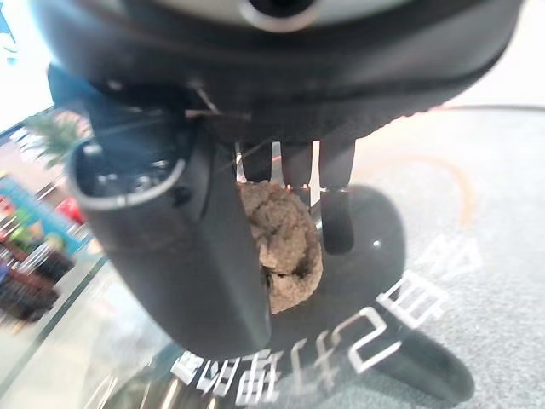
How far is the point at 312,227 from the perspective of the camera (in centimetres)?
11.3

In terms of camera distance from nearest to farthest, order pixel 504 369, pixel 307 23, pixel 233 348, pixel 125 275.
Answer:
pixel 307 23
pixel 125 275
pixel 233 348
pixel 504 369

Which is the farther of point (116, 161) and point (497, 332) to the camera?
point (497, 332)

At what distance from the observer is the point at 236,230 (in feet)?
0.229

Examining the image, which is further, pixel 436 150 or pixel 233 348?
pixel 436 150

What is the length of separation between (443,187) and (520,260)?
0.243 m

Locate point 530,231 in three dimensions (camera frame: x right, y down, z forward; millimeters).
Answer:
(466, 33, 455)

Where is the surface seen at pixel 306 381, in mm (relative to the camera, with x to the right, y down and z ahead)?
(19, 88, 135)

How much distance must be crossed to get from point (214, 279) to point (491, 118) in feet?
3.067

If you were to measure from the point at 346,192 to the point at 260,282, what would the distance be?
2.52 inches

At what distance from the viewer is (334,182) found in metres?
0.120

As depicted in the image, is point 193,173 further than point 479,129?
No

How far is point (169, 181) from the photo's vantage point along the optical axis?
5.1 cm

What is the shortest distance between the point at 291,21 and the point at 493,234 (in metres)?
0.618

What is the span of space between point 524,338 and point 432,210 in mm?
299

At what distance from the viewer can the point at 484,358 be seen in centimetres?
37.3

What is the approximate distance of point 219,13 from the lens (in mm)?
39

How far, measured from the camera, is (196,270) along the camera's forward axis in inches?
2.51

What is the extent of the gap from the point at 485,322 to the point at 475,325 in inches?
0.61

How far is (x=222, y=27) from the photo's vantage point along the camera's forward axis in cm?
4.1

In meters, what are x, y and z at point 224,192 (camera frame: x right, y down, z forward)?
(-0.011, -0.005, 0.063)

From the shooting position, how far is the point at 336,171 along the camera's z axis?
0.116 metres

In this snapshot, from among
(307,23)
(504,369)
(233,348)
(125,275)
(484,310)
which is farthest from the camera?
(484,310)
